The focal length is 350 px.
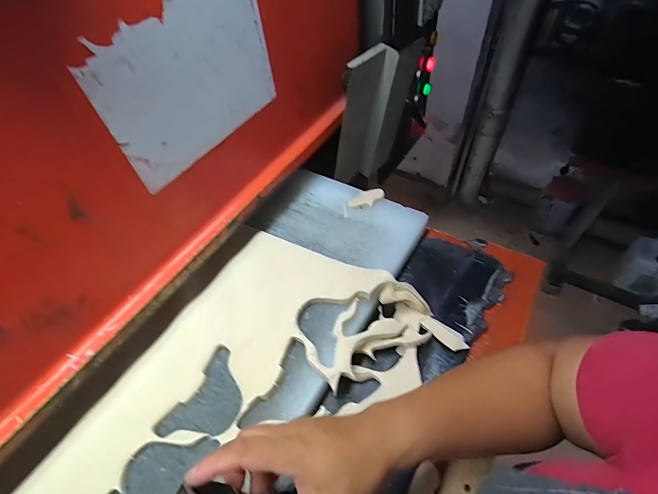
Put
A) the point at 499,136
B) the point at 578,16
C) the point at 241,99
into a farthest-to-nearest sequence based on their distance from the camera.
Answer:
1. the point at 499,136
2. the point at 578,16
3. the point at 241,99

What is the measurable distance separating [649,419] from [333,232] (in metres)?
0.466

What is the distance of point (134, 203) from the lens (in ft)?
1.375

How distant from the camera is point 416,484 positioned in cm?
39.1

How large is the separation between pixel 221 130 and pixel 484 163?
1.687 meters

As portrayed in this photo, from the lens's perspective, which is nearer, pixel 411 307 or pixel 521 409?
pixel 521 409

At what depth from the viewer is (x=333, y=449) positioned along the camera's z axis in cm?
26.5

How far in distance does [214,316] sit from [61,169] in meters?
0.263

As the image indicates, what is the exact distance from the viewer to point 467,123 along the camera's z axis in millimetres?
1625

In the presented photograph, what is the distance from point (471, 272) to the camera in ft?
1.840

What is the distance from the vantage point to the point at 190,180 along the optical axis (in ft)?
1.609

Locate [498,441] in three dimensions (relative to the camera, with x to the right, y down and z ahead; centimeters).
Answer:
(14.7, 16.8, 30.3)

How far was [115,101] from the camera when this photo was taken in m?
0.345

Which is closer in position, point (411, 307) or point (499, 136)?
point (411, 307)

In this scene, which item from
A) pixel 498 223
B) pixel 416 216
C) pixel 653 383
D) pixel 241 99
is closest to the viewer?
pixel 653 383

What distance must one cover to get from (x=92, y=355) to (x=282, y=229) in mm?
333

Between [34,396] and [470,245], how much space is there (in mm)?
626

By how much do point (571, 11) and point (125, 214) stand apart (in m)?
1.576

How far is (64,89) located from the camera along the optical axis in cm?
30.4

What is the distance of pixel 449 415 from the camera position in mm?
300

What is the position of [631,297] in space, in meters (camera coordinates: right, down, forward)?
(1.325, 0.221, 1.538)

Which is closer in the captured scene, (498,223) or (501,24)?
(501,24)

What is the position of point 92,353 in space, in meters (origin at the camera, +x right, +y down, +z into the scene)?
(-0.276, 0.124, 0.409)
